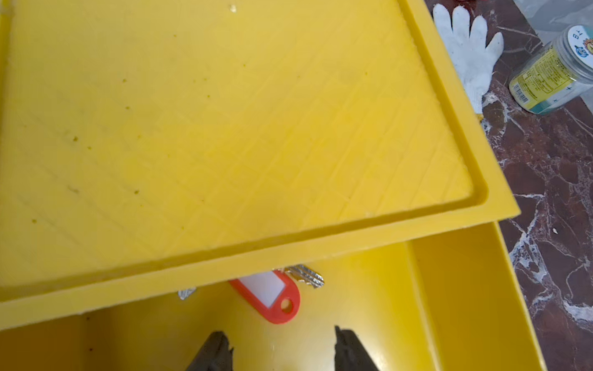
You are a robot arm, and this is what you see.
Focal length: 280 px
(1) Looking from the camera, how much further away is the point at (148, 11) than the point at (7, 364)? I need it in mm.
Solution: 24
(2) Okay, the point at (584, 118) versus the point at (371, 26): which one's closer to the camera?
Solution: point at (371, 26)
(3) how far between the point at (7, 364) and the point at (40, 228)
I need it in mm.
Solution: 47
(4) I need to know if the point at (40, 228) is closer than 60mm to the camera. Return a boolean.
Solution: False
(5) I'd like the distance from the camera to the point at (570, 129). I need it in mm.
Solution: 468
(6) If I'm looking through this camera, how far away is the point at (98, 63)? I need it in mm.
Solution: 96
